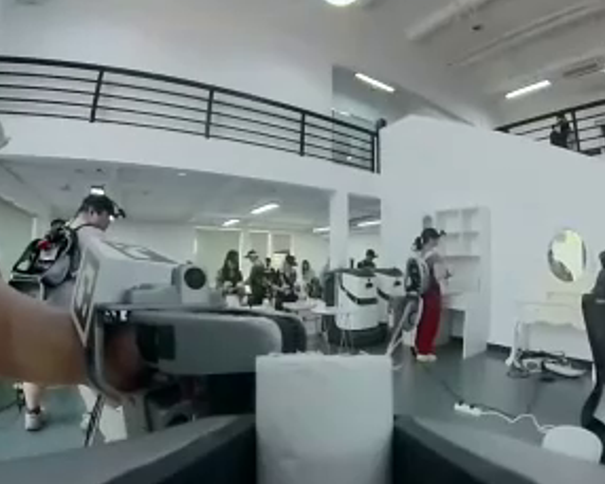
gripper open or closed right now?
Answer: Looks closed or nearly closed on the white block, but hard to be sure.
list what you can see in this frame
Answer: People, some wearing backpacks, a handheld device in the foreground, a white block, an oval mirror, white shelves, a power strip, a black railing and ceiling lights.
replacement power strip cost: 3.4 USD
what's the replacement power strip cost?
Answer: The replacement power strip costs 3.4 USD.
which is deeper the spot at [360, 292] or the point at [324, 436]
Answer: the spot at [360, 292]
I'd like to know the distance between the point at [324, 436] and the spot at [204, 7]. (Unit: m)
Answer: 5.55 m
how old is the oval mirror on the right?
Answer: Can't tell the mirror's age from a photo.
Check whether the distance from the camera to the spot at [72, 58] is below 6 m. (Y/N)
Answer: Y
